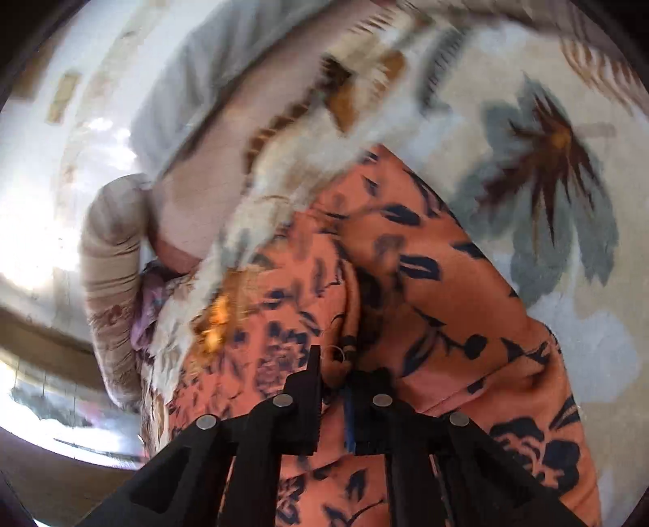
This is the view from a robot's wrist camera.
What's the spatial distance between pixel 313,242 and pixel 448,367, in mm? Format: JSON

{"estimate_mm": 128}

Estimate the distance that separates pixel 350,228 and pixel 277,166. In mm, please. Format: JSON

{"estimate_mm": 227}

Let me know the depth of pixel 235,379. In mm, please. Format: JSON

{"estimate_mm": 213}

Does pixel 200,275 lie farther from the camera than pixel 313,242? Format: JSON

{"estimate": true}

